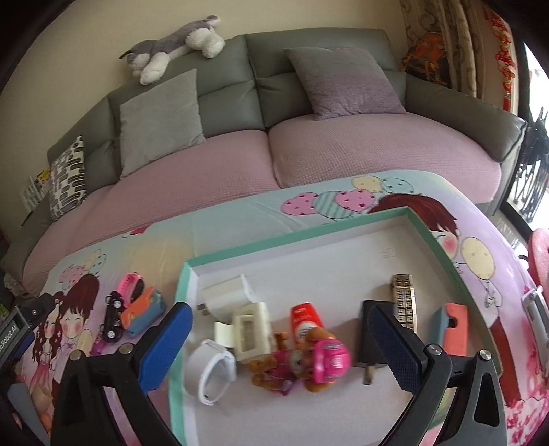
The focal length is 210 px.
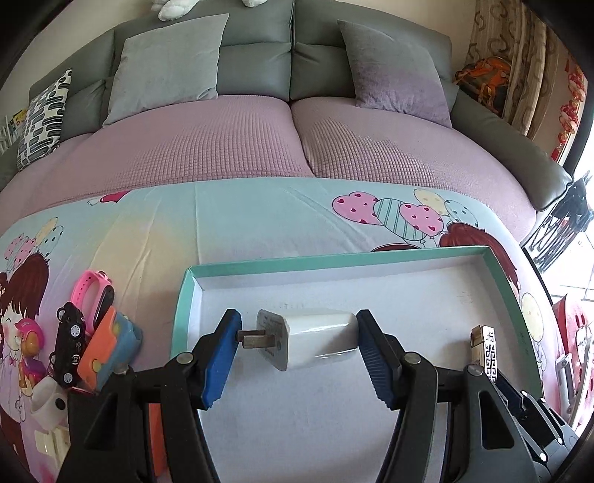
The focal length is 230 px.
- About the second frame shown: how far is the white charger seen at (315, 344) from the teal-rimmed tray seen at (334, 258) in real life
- ~0.076m
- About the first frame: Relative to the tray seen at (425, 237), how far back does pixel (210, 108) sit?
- ~0.517m
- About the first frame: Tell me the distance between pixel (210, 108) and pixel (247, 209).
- ~0.676m
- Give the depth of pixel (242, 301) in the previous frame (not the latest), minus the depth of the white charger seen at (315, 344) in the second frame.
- 0.083m
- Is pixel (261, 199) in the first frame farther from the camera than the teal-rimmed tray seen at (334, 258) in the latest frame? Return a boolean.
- true
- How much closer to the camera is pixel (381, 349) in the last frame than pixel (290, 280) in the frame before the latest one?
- 0.146m
